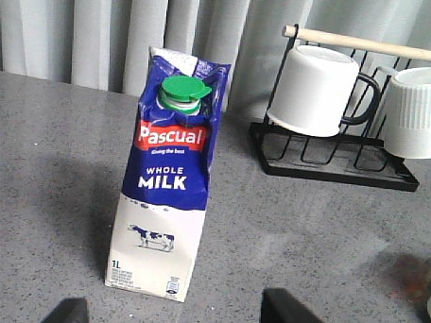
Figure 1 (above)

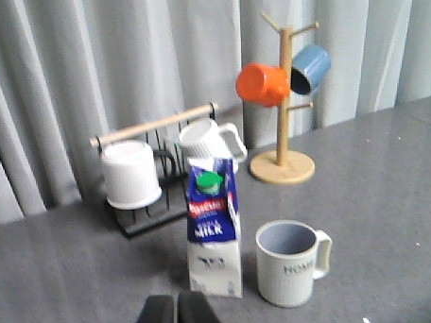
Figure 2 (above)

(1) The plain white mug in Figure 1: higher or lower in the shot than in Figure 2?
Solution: higher
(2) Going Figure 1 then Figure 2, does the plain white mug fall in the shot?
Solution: yes
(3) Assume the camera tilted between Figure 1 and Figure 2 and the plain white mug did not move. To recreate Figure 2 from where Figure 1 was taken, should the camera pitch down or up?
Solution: up
